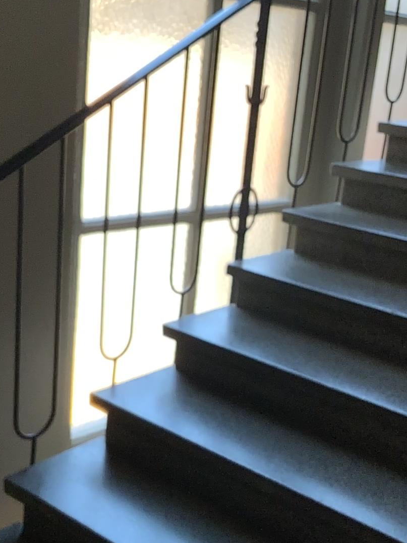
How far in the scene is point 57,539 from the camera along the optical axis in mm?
2147

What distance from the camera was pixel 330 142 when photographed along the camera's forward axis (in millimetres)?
3764

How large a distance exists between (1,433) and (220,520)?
33.8 inches

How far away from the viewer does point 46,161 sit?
248 cm

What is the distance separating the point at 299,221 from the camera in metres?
3.02

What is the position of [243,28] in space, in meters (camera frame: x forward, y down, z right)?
(3.30, -0.98, 0.16)

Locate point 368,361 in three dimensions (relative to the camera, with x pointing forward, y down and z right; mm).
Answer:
(2493, 276, 504)

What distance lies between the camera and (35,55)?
2376 millimetres

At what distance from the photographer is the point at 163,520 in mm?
2092

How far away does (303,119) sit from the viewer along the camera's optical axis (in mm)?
3782

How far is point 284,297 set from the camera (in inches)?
107

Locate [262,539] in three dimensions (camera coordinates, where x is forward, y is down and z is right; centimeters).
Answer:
(205, 68, 15)

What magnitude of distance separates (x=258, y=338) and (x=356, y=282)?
403mm

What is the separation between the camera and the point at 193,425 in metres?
2.33
